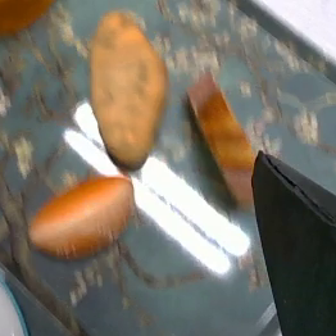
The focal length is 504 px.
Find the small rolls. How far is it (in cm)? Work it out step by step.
Position in the image: (126, 87)
Opposite edges: (127, 11), (131, 169)
Span in pixels = √((131 - 127)² + (169 - 11)²) = 158 px
Physical span ≈ 13.2 cm
Distance = focal length × physical span / span in pixels = 504 × 13.2 / 158 = 42.1 cm
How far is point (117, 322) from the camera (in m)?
0.38
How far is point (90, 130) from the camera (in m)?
0.42
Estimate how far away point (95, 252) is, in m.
0.40
